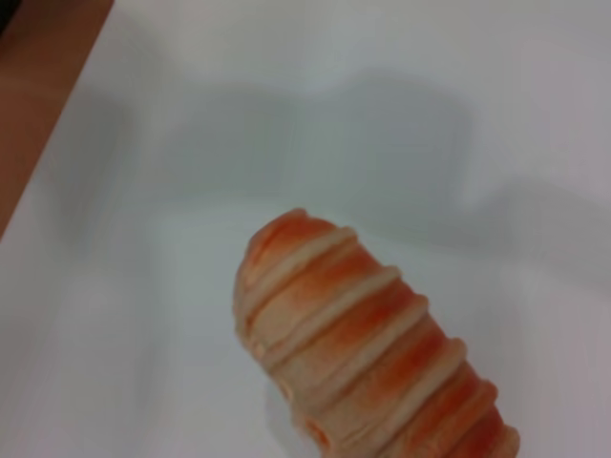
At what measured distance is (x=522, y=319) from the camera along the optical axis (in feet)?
1.011

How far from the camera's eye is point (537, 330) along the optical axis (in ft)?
1.006

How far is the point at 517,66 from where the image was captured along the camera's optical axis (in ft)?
1.346

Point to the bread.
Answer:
(363, 344)

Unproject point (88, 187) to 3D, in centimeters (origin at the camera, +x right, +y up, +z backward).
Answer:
(-11.2, 2.1, -29.2)

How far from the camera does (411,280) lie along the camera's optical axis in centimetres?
30.5

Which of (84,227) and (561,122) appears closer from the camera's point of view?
(84,227)

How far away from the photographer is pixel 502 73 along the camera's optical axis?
403mm

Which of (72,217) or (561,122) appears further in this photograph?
(561,122)

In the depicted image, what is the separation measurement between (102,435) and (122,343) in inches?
1.54

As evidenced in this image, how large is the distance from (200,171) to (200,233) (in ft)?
0.124

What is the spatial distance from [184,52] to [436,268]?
19.5cm

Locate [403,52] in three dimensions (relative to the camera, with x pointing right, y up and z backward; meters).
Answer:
(0.061, 0.119, -0.391)

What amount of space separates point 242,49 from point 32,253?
0.573 feet

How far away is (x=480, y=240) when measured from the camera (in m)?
0.328

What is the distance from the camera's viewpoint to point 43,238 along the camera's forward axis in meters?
0.274

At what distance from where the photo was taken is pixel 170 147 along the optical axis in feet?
1.029
